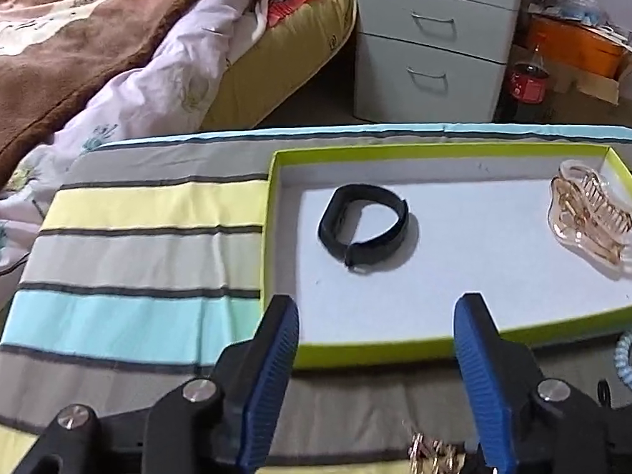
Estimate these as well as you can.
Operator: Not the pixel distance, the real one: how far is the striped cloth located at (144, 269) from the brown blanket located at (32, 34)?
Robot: 0.797 meters
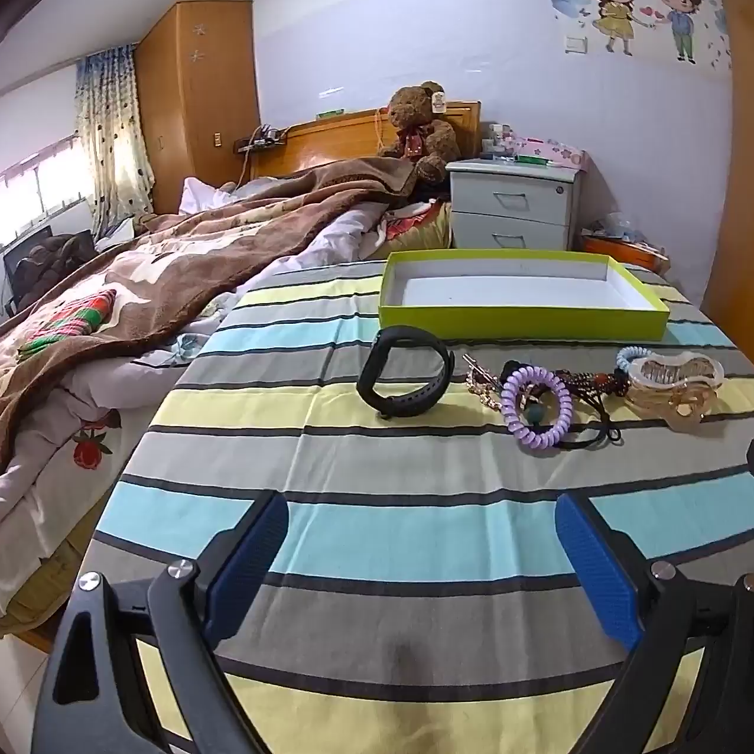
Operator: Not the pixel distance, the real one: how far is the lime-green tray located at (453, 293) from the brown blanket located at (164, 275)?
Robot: 0.726 meters
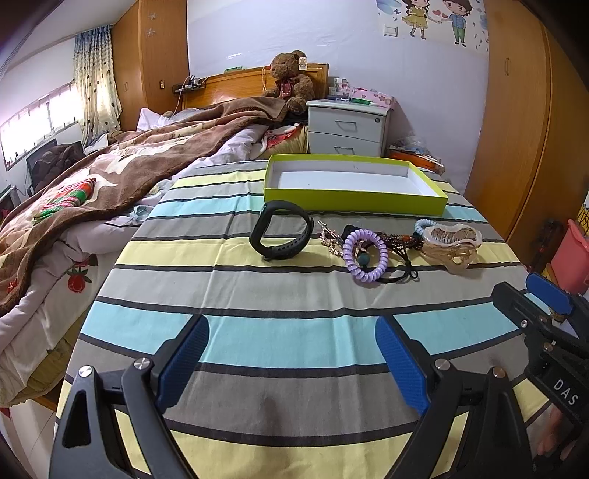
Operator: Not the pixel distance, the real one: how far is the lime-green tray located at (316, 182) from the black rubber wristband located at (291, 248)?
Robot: 0.184 meters
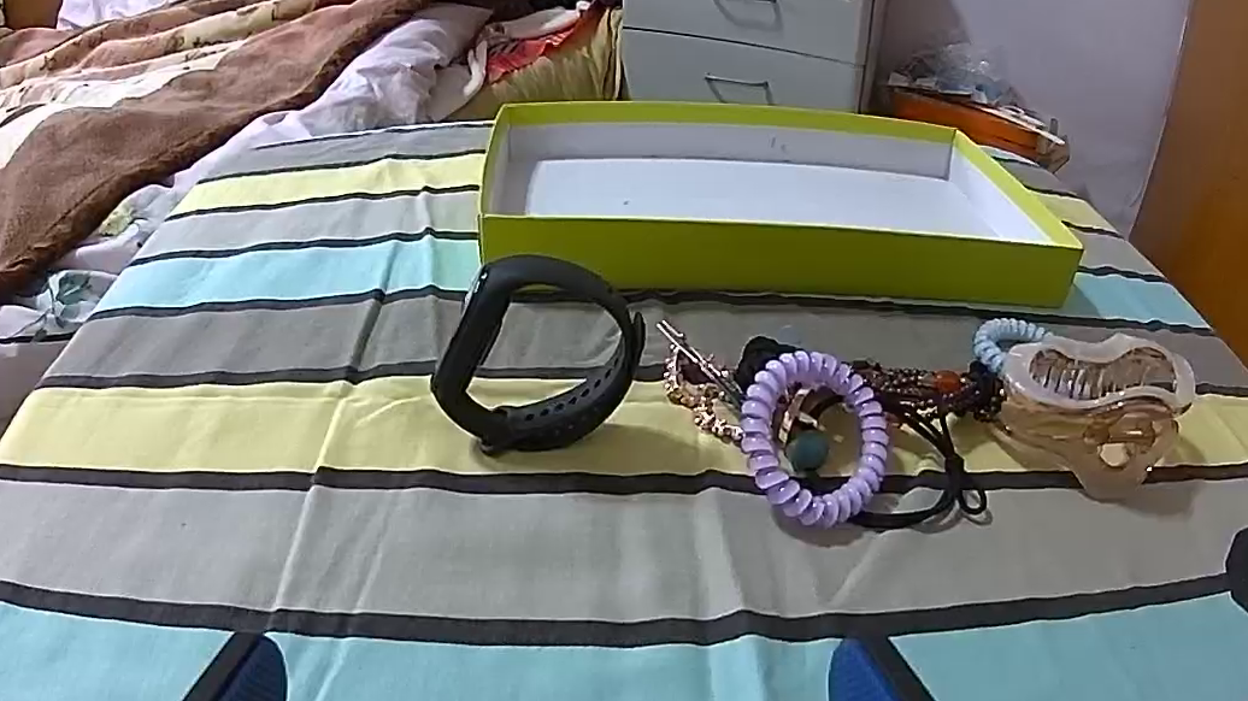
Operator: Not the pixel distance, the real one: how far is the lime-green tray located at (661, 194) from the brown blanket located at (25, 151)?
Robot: 0.719 meters
